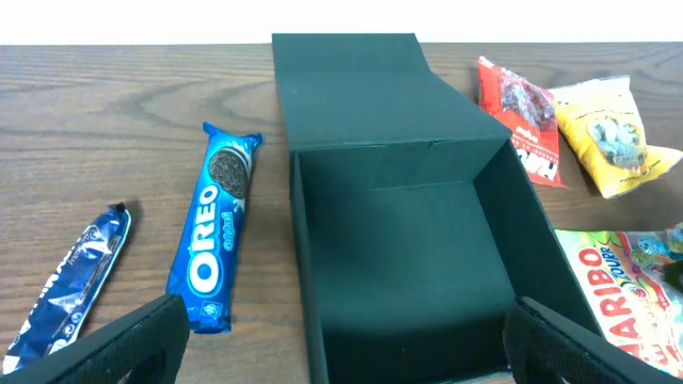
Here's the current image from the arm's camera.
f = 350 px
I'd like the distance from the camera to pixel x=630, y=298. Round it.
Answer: 13 inches
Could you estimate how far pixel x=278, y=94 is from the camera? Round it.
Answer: 16 inches
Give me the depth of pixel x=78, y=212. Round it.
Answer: 12 inches
